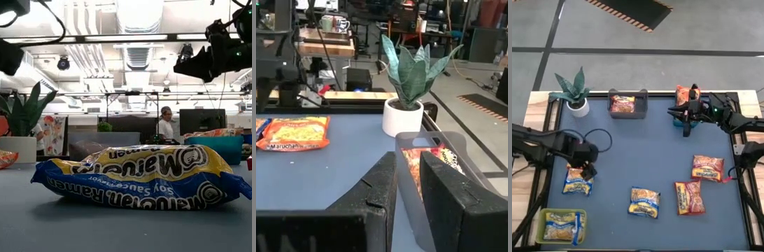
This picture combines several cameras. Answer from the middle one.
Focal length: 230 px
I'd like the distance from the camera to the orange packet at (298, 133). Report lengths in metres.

0.469m

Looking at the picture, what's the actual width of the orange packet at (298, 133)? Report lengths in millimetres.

125mm

